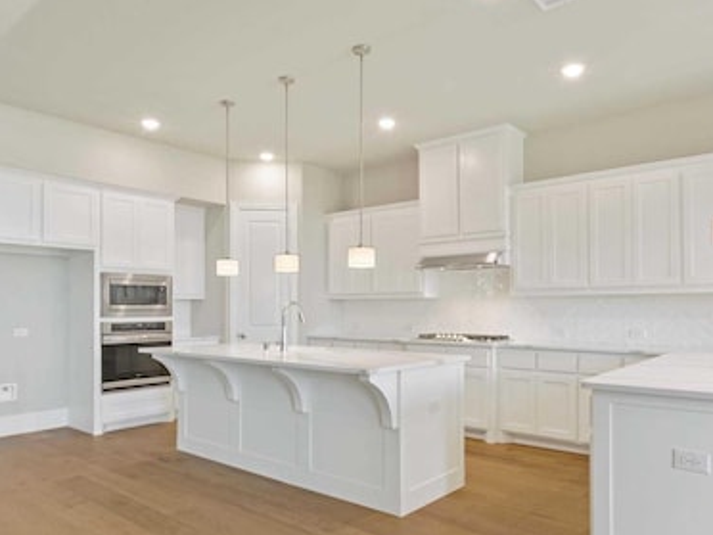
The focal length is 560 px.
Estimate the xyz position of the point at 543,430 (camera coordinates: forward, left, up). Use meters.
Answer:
(4.63, -1.59, -1.39)

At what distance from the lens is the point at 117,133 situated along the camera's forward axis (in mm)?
5573

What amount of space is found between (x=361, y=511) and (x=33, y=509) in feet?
6.54

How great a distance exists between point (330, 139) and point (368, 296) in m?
1.77

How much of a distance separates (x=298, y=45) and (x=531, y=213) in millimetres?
2573

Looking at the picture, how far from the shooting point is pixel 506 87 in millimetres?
4407

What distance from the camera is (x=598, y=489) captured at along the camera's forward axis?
7.67 ft

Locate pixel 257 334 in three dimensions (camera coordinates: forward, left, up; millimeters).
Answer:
(6354, 1131, -783)

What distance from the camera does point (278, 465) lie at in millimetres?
3811

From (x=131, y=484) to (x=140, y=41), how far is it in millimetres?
2964

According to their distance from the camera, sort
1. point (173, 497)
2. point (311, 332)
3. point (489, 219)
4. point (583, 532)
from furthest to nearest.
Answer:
point (311, 332) > point (489, 219) > point (173, 497) > point (583, 532)

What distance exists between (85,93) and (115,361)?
8.03 ft

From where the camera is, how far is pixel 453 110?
4886 millimetres

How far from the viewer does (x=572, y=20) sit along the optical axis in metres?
3.39

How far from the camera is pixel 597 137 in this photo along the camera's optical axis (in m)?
5.12

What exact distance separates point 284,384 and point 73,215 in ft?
9.50

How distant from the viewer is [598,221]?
473 centimetres

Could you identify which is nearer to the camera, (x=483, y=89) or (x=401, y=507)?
(x=401, y=507)

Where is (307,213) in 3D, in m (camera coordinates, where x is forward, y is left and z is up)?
(6.57, 0.57, 0.61)

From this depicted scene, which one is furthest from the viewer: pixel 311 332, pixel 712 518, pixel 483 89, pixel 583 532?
pixel 311 332

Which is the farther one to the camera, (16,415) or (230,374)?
(16,415)

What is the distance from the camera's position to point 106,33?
3630 millimetres
